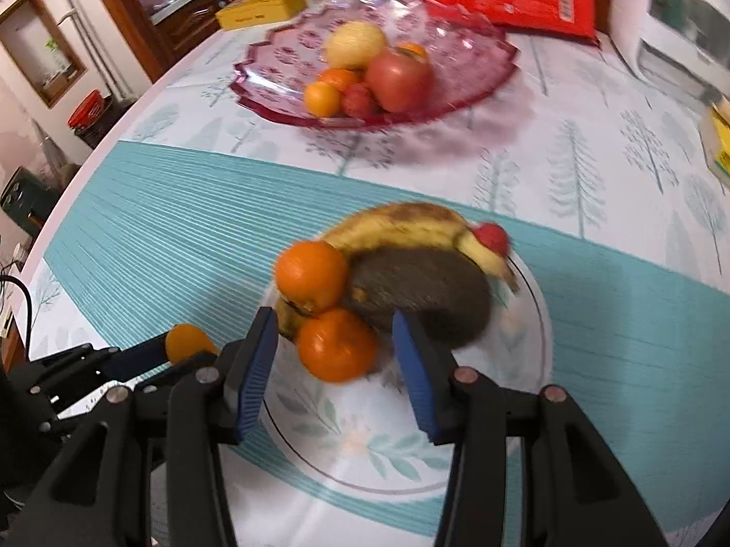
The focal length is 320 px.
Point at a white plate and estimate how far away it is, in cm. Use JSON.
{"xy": [529, 342], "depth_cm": 16.5}
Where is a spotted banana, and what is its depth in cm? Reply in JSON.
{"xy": [401, 226], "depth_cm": 18.9}
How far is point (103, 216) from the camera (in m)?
0.32
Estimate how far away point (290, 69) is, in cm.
31.9
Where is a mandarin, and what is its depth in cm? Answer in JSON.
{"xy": [336, 344], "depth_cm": 15.8}
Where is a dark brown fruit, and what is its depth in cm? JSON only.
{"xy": [421, 290], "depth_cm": 14.6}
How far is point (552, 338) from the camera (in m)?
0.16
